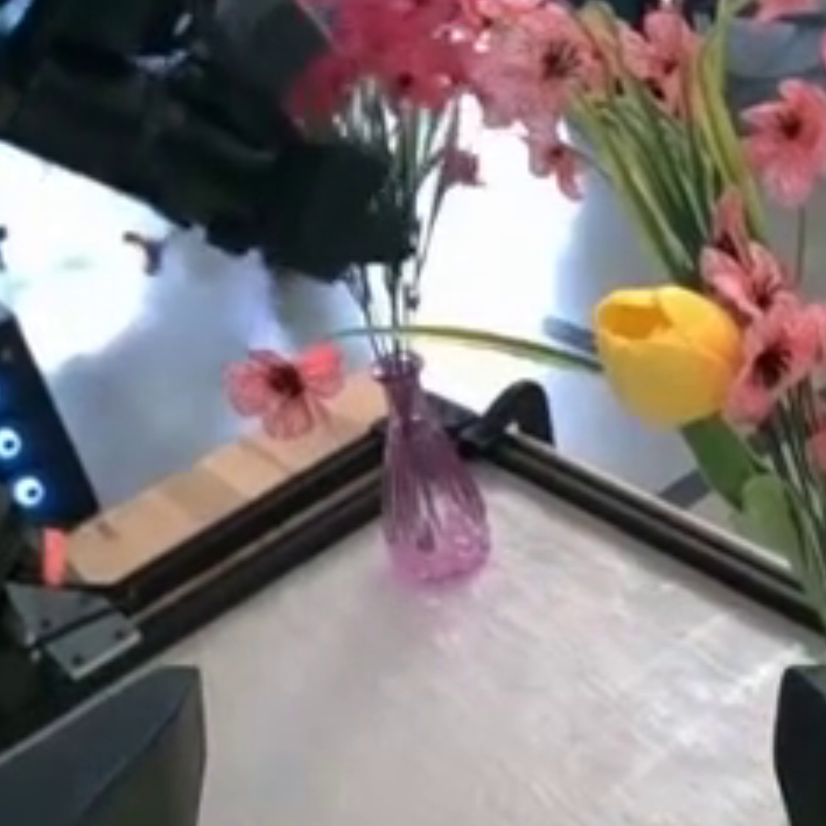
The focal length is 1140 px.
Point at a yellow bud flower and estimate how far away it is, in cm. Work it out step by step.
Position in the image: (670, 337)
Edge pixels: (600, 357), (740, 357)
Size in the image = 740 - 600 = 140 px
Real size ≈ 3.5 cm
Depth = focal length × real size / size in the image = 1140 × 3.5 / 140 = 28.5 cm
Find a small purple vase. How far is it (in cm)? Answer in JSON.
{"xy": [435, 509], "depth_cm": 75.4}
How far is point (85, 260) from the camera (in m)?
3.777
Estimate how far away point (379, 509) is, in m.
0.829
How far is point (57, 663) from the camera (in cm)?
72.3
